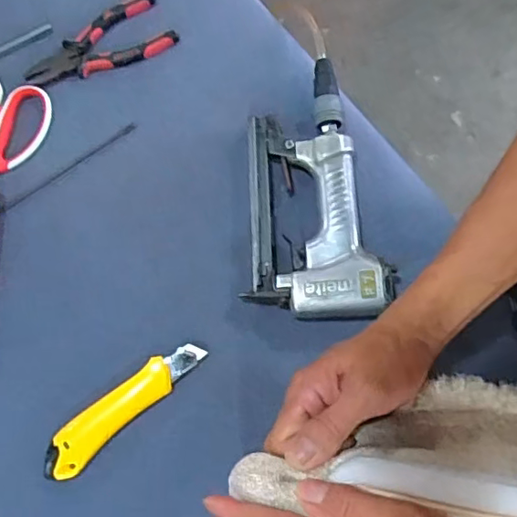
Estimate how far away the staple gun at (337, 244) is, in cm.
53.3
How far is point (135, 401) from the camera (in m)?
0.499
